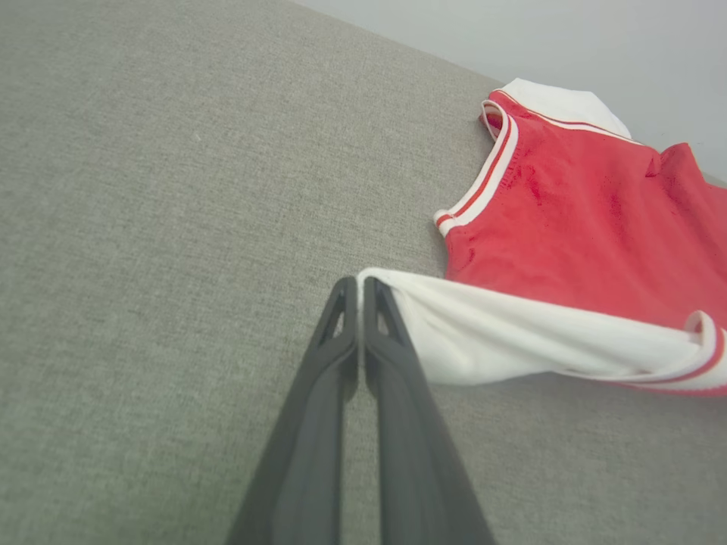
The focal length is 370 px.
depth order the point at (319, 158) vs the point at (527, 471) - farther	The point at (319, 158).
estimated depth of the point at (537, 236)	23.7 cm.
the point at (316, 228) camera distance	19.8 cm.
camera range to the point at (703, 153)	57.8 cm.
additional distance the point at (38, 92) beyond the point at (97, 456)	7.6 cm.
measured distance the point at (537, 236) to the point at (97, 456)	24.8 cm.
